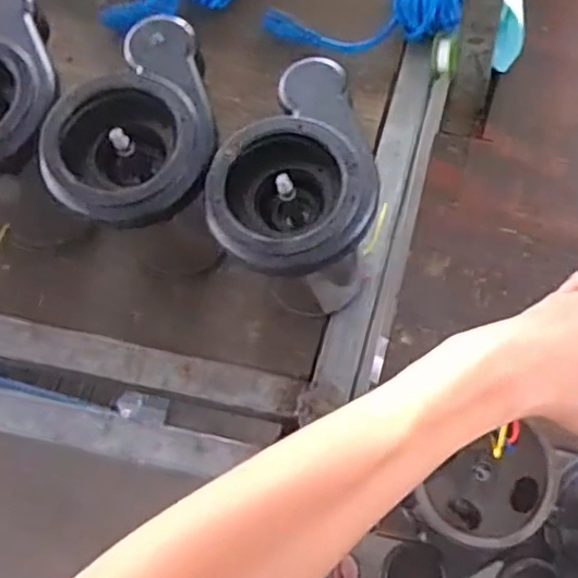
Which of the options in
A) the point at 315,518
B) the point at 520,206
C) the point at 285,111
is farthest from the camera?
the point at 520,206

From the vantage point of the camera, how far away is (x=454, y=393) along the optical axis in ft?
1.038

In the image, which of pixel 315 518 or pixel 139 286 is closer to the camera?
pixel 315 518

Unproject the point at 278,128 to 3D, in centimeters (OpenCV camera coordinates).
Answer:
(-0.5, -12.0, 52.6)

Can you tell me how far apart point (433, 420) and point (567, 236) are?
43.6 centimetres

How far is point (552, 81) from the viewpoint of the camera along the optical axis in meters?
0.736

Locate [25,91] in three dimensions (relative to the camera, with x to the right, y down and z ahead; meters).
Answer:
(-0.195, -0.152, 0.574)

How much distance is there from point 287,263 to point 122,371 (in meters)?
0.243

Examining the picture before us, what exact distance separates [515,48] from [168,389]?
0.506m

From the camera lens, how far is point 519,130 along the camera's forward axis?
717 mm

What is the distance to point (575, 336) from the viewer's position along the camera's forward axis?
1.069 ft

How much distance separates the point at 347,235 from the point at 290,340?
0.189 metres

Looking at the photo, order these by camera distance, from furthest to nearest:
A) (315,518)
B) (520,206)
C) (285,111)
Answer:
(520,206), (285,111), (315,518)

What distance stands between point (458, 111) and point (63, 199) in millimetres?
410

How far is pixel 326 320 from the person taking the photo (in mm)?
662

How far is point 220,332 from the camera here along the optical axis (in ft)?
2.244

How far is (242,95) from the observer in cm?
76.6

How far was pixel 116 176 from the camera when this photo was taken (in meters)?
0.577

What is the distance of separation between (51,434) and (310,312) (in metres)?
0.242

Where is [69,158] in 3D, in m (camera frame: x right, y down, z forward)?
(-0.157, -0.097, 0.551)

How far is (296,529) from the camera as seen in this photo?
0.308 m

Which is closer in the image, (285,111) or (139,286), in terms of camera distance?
(285,111)
